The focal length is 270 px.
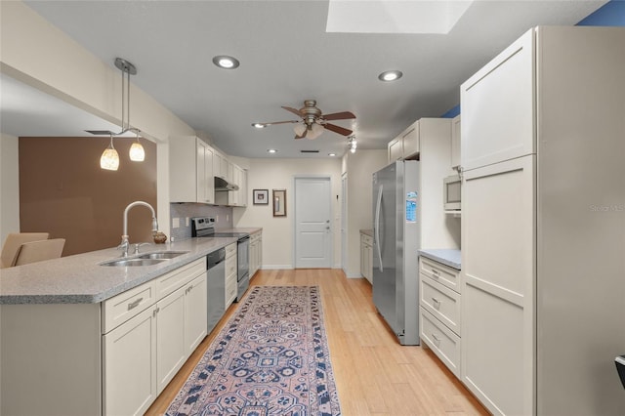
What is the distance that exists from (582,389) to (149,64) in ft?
10.8

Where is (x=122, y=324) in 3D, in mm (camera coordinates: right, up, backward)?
(-990, -608, -1418)

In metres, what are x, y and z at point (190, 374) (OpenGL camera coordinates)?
(-0.95, -1.30, -2.13)

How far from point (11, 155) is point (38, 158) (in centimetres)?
38

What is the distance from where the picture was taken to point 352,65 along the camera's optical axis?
2.14m

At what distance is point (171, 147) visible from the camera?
3.17 m

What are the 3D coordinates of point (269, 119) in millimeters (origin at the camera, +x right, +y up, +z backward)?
(-542, 1102, -3391)

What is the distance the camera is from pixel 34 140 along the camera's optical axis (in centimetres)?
441

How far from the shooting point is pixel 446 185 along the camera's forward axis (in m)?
2.52

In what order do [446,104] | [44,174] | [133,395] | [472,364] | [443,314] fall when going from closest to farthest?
[133,395] < [472,364] < [443,314] < [446,104] < [44,174]

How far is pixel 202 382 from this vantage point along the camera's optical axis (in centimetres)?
203

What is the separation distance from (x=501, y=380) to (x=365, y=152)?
4.24 metres

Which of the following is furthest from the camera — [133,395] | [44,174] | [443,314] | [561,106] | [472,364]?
[44,174]

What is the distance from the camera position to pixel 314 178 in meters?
6.10

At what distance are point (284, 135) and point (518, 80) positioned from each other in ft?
10.2

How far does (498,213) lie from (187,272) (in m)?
2.27

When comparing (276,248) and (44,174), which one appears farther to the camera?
(276,248)

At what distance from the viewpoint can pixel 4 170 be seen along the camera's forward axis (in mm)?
4262

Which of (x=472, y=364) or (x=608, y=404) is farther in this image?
(x=472, y=364)

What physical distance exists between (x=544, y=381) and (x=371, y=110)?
270cm

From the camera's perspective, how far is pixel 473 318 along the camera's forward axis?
1.75m

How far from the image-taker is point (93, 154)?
438 cm
